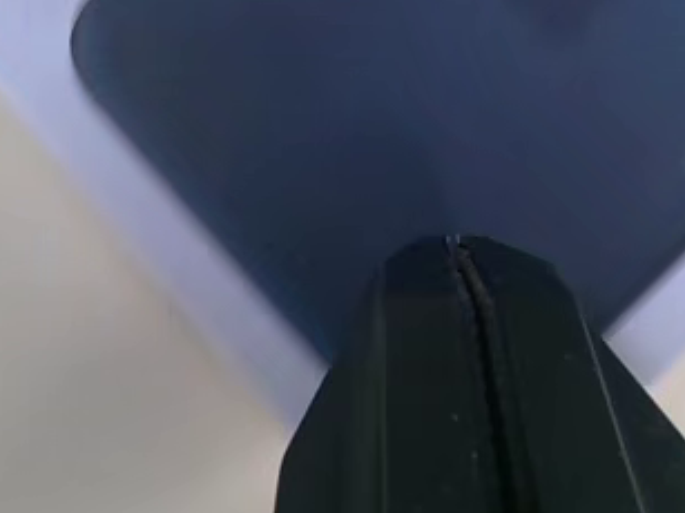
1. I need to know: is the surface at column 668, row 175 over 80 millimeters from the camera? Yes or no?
Yes
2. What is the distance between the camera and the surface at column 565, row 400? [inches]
Roughly 2.6 inches.
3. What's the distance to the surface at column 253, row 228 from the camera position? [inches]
Close to 4.1 inches.
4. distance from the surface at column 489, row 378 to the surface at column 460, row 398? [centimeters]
Roughly 0.4 centimeters.
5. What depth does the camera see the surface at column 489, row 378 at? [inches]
It's roughly 2.7 inches from the lens.
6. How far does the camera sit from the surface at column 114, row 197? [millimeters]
About 110 millimeters from the camera.
